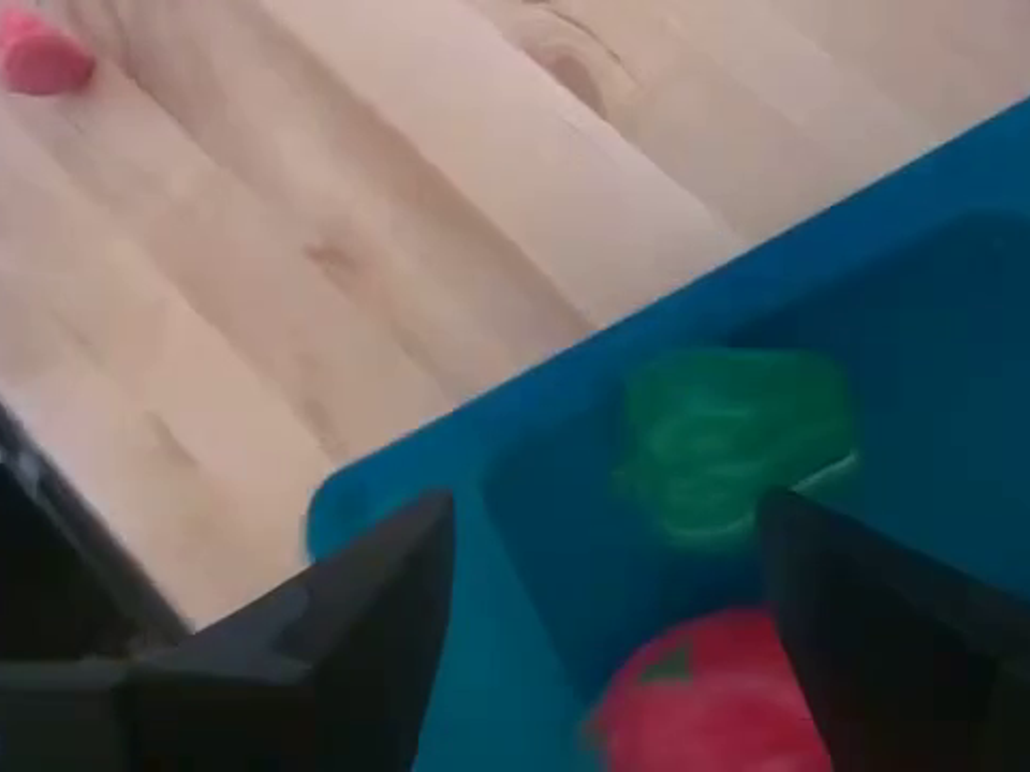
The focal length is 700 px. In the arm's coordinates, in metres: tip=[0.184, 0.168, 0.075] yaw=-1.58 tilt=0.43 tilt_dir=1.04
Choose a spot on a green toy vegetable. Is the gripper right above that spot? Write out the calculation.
Green toy vegetable: at (728, 440)
Spot straight below the gripper: (692, 428)
Gap right in the picture ~ 0.008 m
Gap up in the picture ~ -0.002 m
Picture right, in the arm's axes = (cos(yaw), sin(yaw)) = (cos(-1.58), sin(-1.58)) = (-0.009, -1.000)
Picture up, in the arm's axes = (-sin(yaw), cos(yaw)) = (1.000, -0.009)
Move = gap right * picture right + gap up * picture up = 0.008 * (-0.009, -1.000) + (-0.002) * (1.000, -0.009) = (-0.002, -0.008) m
Target = tip + move = (0.184, 0.168) + (-0.002, -0.008) = (0.182, 0.160) m
Length of the move = sqrt((-0.002)**2 + (-0.008)**2) = 0.008 m
Lined up (within 0.02 m)? 0.008 < 0.02, so yes
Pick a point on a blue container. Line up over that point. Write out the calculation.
Blue container: at (1028, 322)
Spot straight below the gripper: (692, 428)
Gap right in the picture ~ 0.073 m
Gap up in the picture ~ 0.026 m
Picture right, in the arm's axes = (cos(yaw), sin(yaw)) = (cos(-1.58), sin(-1.58)) = (-0.009, -1.000)
Picture up, in the arm's axes = (-sin(yaw), cos(yaw)) = (1.000, -0.009)
Move = gap right * picture right + gap up * picture up = 0.073 * (-0.009, -1.000) + 0.026 * (1.000, -0.009) = (0.025, -0.073) m
Target = tip + move = (0.184, 0.168) + (0.025, -0.073) = (0.209, 0.095) m
Length of the move = sqrt(0.025**2 + (-0.073)**2) = 0.077 m
Lined up before the move (within 0.02 m)? 0.077 >= 0.02, so no
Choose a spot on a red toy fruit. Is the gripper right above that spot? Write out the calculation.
Red toy fruit: at (717, 698)
Spot straight below the gripper: (692, 428)
Gap right in the picture ~ 0.010 m
Gap up in the picture ~ -0.059 m
Picture right, in the arm's axes = (cos(yaw), sin(yaw)) = (cos(-1.58), sin(-1.58)) = (-0.009, -1.000)
Picture up, in the arm's axes = (-sin(yaw), cos(yaw)) = (1.000, -0.009)
Move = gap right * picture right + gap up * picture up = 0.010 * (-0.009, -1.000) + (-0.059) * (1.000, -0.009) = (-0.059, -0.009) m
Target = tip + move = (0.184, 0.168) + (-0.059, -0.009) = (0.125, 0.159) m
Length of the move = sqrt((-0.059)**2 + (-0.009)**2) = 0.060 m
Lined up (within 0.02 m)? 0.060 >= 0.02, so no
